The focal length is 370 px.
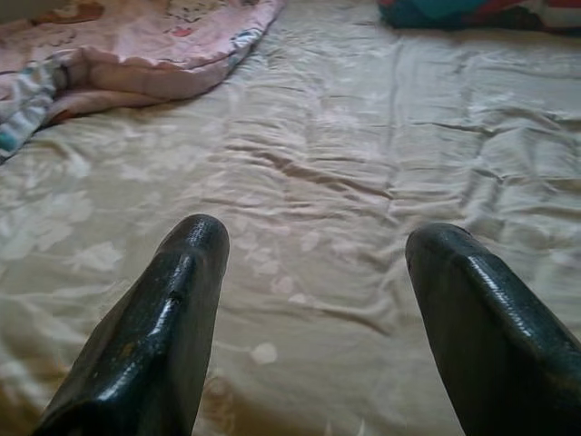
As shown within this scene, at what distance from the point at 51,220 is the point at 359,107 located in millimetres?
513

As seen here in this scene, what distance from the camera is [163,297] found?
0.062m

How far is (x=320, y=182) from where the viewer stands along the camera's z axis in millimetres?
505

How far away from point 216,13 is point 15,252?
83.2 centimetres

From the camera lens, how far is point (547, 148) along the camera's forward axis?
0.563m

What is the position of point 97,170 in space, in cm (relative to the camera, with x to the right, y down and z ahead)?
(-27.1, -6.8, 51.7)

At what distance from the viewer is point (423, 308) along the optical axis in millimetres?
95

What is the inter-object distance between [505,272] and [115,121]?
0.662 metres

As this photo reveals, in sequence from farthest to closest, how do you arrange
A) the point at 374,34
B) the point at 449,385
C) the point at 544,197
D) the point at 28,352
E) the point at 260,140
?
the point at 374,34 > the point at 260,140 > the point at 544,197 > the point at 28,352 > the point at 449,385

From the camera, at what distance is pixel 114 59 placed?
0.629m

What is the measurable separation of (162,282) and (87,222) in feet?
1.430

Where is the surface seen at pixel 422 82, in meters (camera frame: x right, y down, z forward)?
(0.272, -0.276, 0.735)

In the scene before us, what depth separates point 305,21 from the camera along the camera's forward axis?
1.011 metres

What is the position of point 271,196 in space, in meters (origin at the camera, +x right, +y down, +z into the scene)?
(-0.023, -0.028, 0.482)

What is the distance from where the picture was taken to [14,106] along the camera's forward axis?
1.789 ft

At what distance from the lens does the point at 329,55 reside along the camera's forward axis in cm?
83.6

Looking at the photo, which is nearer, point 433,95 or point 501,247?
point 501,247

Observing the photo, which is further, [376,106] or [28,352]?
[376,106]

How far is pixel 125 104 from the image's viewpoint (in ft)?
2.107

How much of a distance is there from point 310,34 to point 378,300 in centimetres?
80.4

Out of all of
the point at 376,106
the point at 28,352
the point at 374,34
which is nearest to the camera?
the point at 28,352

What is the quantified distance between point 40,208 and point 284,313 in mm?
340

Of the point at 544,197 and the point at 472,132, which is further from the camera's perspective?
the point at 472,132
